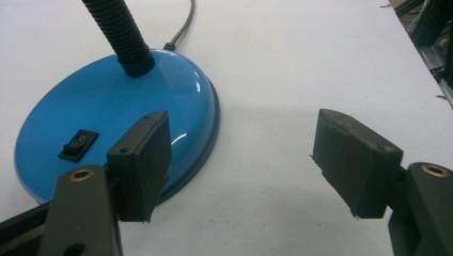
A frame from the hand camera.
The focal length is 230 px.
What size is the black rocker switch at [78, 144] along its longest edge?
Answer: 2.0 cm.
